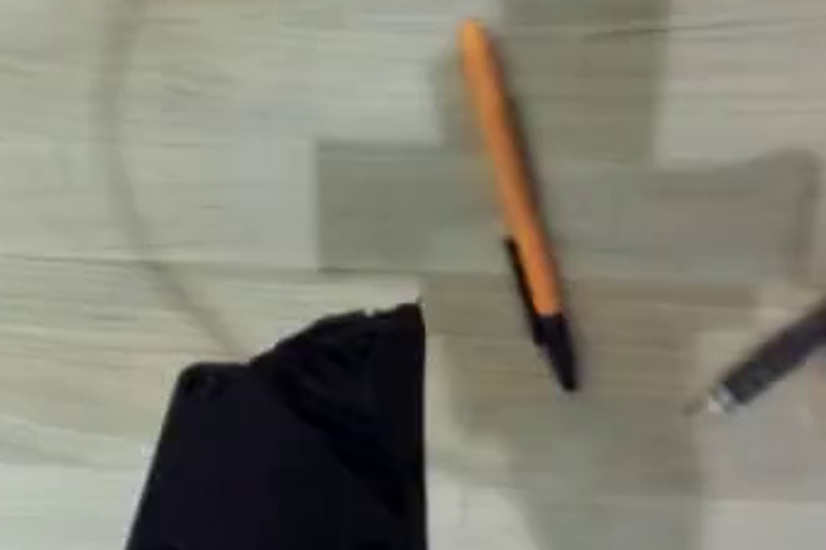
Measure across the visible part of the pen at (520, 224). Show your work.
Physical size ≈ 14.6 cm
Endpoints: (464, 21), (567, 390)
Size in pixels = √((567 - 464)² + (390 - 21)²) = 383 px
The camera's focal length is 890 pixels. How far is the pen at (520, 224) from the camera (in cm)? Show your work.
Distance = focal length × physical size / size in pixels = 890 × 14.6 / 383 = 33.9 cm
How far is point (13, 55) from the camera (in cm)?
33.5
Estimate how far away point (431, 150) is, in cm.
33.7
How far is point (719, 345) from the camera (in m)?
0.351
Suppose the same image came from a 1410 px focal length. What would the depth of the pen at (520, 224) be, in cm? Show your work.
Distance = focal length × physical size / size in pixels = 1410 × 14.6 / 383 = 53.7 cm
